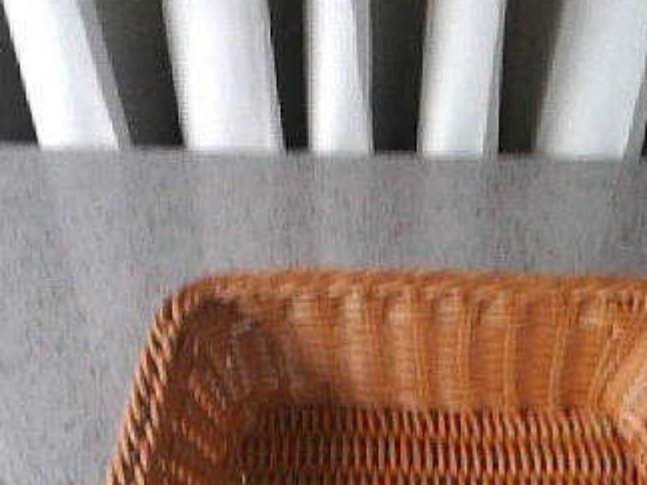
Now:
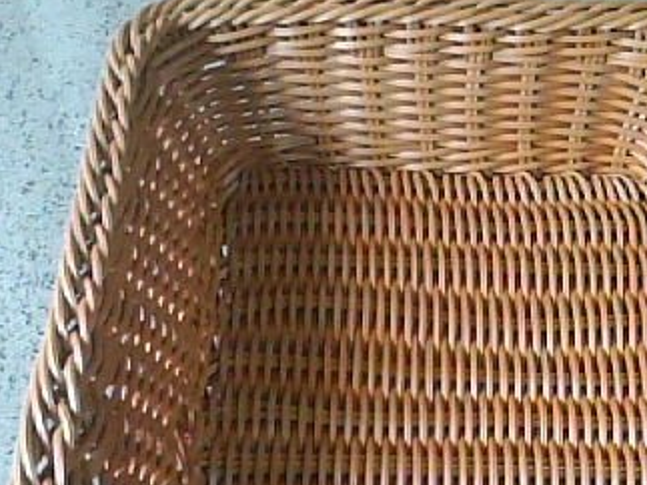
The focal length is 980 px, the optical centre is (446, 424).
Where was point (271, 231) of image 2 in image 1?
[285, 463]
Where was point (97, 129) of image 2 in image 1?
[139, 383]
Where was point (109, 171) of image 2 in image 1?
[148, 419]
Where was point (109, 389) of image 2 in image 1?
out of view
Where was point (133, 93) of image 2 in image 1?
[171, 353]
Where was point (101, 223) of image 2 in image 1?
[139, 463]
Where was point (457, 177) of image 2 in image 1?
[451, 416]
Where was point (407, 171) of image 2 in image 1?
[407, 411]
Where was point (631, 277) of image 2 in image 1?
out of view
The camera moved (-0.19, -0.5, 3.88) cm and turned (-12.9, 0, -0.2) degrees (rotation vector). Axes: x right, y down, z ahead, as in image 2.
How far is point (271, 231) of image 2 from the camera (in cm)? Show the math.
Match in image 1: (285, 463)
Lens distortion: small
Without the rotation = (285, 463) rotated by (12.9, 0, 0.2) degrees = (283, 240)
Parallax in x = 283 - 271 = 12 px
Pixels from centre = 283 - 446 = -163 px
Depth = (focal length × move right - pixels from centre × move ahead) / parallax = (980 × (-0.19) - (-163) × 3.88) / 12 = (-186.2 - (-632.44)) / 12 = 446.24 / 12 = 37.2 cm
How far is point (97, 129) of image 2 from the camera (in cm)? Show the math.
Match in image 1: (139, 383)
Lens distortion: small
Without the rotation = (139, 383) rotated by (12.9, 0, 0.2) degrees = (129, 155)
Parallax in x = 129 - 97 = 32 px
Pixels from centre = 129 - 446 = -317 px
Depth = (focal length × move right - pixels from centre × move ahead) / parallax = (980 × (-0.19) - (-317) × 3.88) / 32 = (-186.2 - (-1229.96)) / 32 = 1043.76 / 32 = 32.6 cm
